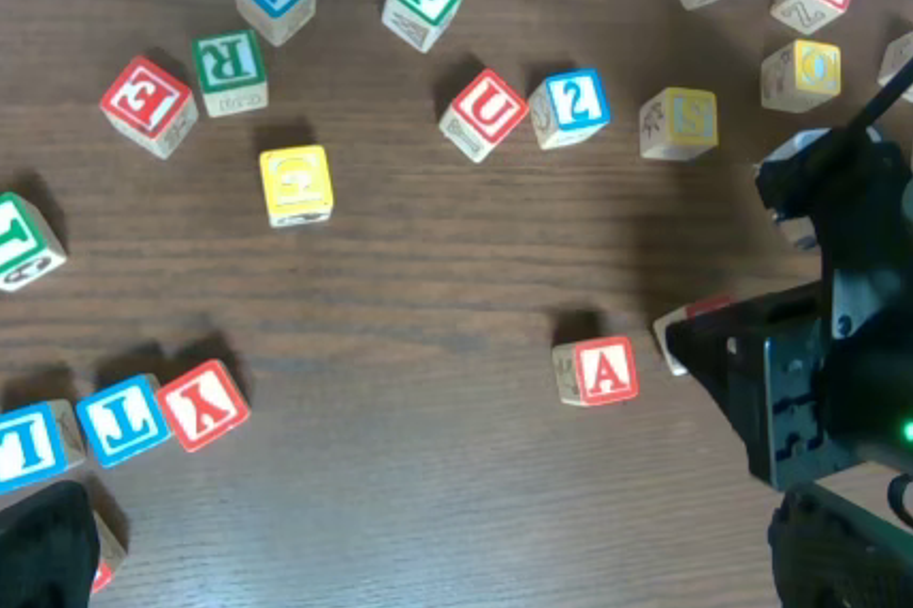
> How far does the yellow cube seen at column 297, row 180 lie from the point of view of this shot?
12.6 inches
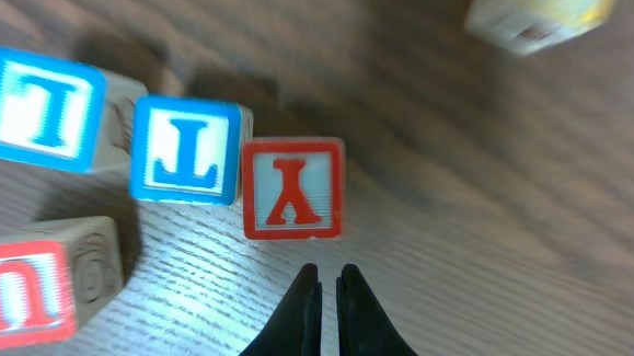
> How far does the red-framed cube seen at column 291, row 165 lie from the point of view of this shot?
4.1 inches
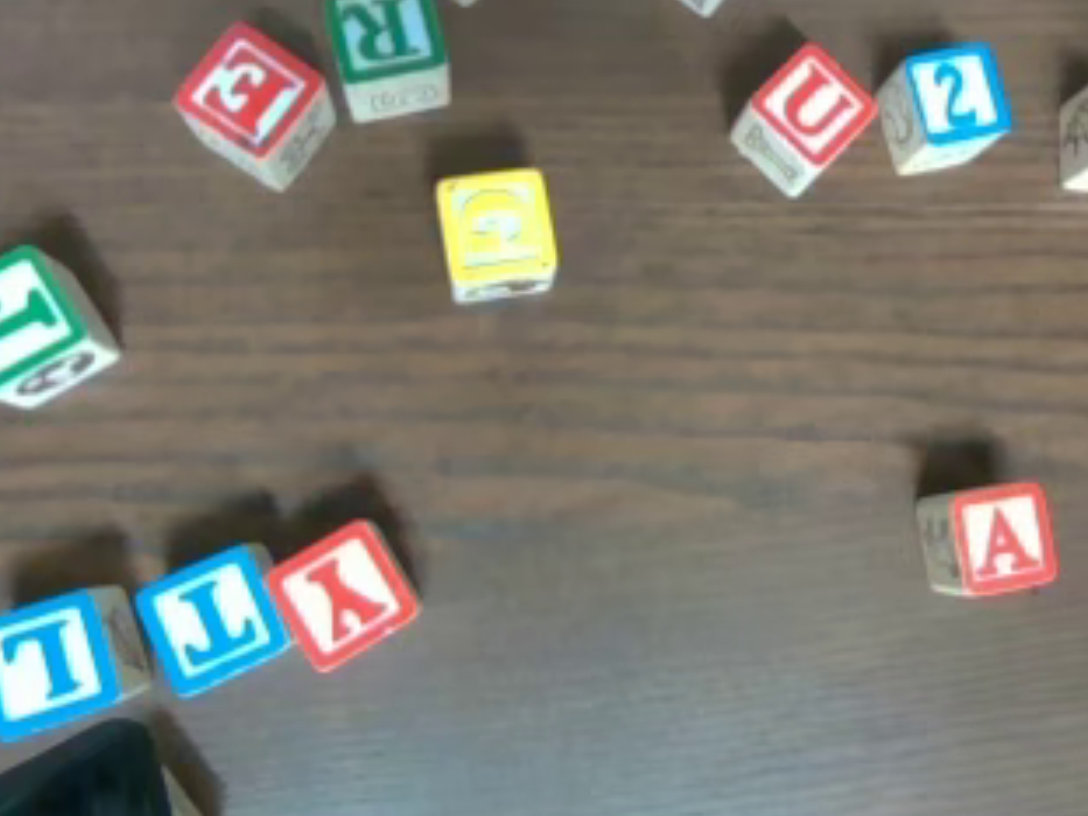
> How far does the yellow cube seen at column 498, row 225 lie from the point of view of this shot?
12.6 inches
